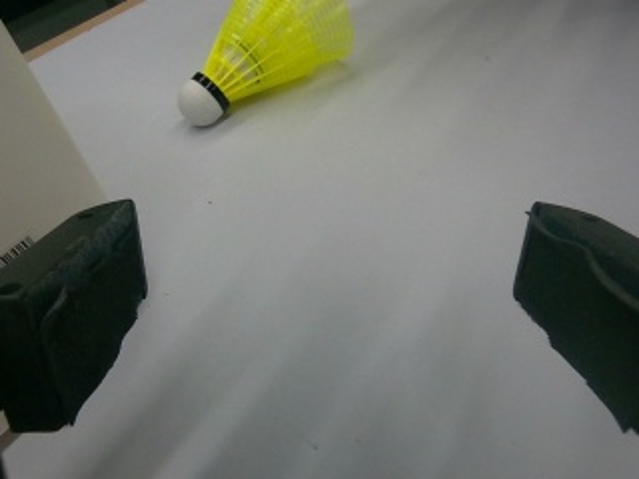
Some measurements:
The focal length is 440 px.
Estimate the camera's range to the spot at pixel (488, 308).
15.3 cm

Estimate the camera's range to the spot at pixel (480, 272).
16.3 cm

Estimate the camera's range to the spot at pixel (554, 356).
13.8 cm

Estimate the camera's range to the spot at pixel (212, 170).
22.9 cm

Estimate the camera's range to the spot at pixel (544, 260).
8.6 cm

Estimate the camera's range to the spot at pixel (162, 380).
14.9 cm

Say the depth of the spot at pixel (446, 454).
12.3 cm

